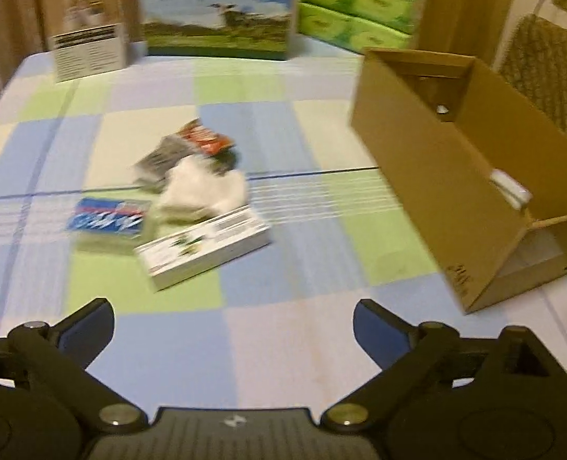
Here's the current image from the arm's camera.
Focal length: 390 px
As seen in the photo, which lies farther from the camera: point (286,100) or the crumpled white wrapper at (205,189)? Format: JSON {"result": "point (286,100)"}
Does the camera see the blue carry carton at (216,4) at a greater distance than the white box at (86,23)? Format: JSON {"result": true}
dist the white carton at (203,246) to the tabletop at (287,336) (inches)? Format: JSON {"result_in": 4.6}
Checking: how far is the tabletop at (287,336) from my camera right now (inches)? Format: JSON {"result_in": 13.5}
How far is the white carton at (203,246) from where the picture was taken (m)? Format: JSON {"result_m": 0.367}
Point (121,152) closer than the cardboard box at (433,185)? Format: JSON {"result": false}
